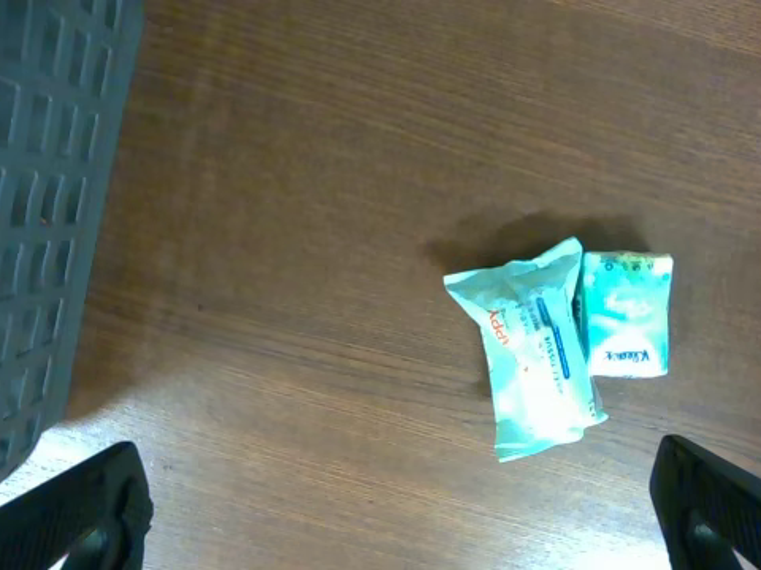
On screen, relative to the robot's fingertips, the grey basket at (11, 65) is higher.
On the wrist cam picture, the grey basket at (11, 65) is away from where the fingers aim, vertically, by 6.1 cm up.
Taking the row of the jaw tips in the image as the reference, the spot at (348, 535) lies below it.
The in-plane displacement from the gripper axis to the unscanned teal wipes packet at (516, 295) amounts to 6.8 cm right and 6.9 cm down.
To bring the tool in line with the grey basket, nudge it left.
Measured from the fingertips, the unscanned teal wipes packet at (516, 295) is 22.7 cm away.
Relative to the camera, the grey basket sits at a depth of 22.1 cm.
